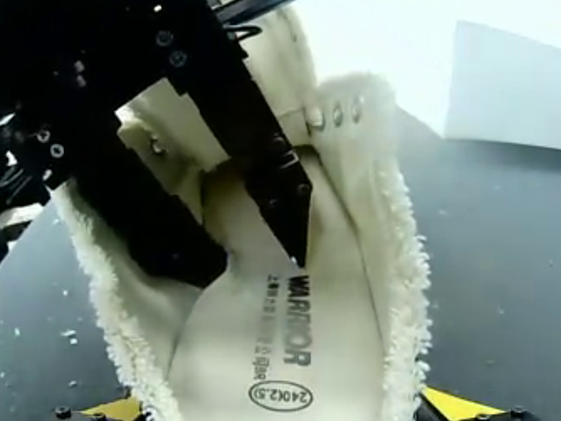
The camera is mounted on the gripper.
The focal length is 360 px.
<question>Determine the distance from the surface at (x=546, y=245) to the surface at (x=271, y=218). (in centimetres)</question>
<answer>19.0cm</answer>
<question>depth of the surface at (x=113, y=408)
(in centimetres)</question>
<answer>8.0cm</answer>
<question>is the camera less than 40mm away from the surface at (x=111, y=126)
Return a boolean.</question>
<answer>False</answer>
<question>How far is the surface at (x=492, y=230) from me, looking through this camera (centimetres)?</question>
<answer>20.5cm</answer>
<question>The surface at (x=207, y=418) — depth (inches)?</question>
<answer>3.2in</answer>
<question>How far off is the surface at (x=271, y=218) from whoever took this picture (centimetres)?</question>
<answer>12.9cm</answer>
